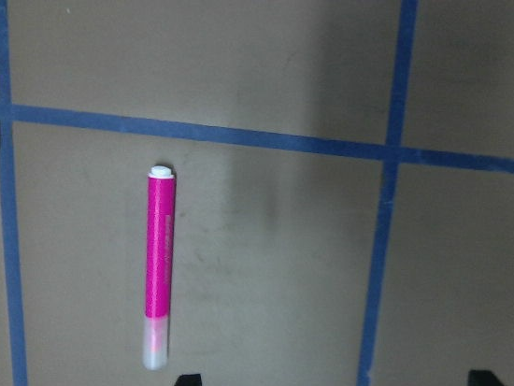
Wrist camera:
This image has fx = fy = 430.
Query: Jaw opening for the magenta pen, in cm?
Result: Approx. 1.5cm.
